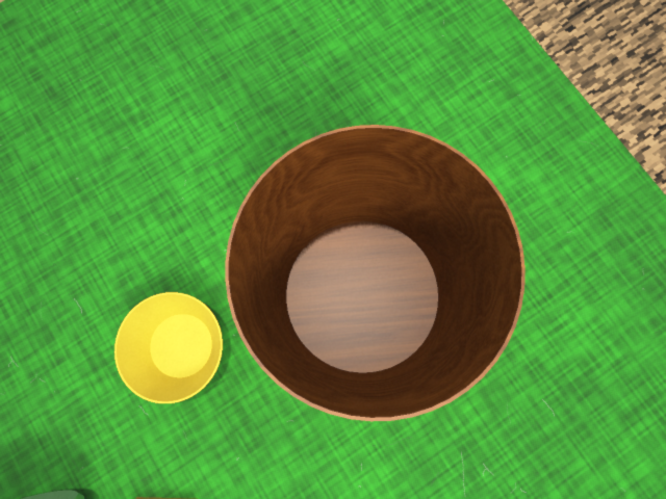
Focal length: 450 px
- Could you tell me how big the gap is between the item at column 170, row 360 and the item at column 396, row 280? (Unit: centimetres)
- 5 centimetres
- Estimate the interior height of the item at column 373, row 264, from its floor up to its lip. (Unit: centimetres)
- 17 centimetres
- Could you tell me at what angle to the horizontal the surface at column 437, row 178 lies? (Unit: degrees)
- 90°
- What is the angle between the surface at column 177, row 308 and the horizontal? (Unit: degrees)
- 61°
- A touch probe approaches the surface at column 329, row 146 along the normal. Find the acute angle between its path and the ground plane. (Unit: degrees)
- 0°
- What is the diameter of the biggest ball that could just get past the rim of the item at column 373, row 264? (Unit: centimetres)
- 13 centimetres
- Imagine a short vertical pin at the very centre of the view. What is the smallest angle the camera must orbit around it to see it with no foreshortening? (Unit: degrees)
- 80°
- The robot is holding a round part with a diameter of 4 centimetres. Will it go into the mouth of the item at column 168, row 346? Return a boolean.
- true
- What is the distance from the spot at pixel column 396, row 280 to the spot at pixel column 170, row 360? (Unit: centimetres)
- 19 centimetres
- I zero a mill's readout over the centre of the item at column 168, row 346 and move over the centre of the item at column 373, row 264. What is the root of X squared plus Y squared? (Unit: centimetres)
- 15 centimetres
